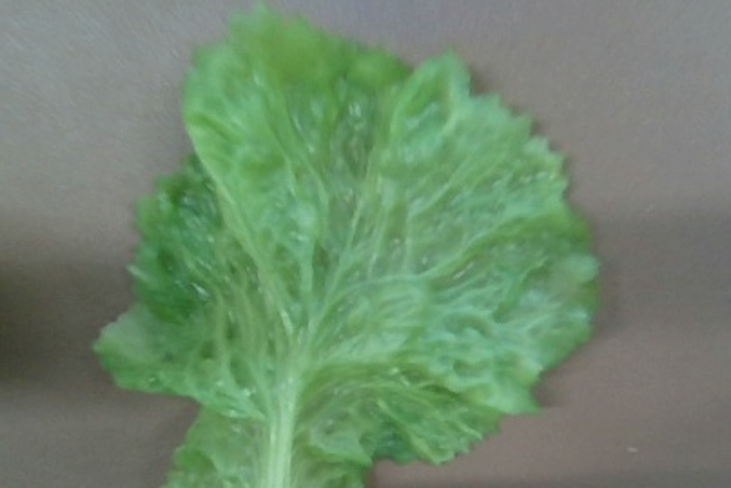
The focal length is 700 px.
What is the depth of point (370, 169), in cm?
16.8
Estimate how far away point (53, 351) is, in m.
0.197
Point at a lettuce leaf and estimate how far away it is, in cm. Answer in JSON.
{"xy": [343, 323], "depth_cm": 17.1}
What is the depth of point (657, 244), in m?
0.182
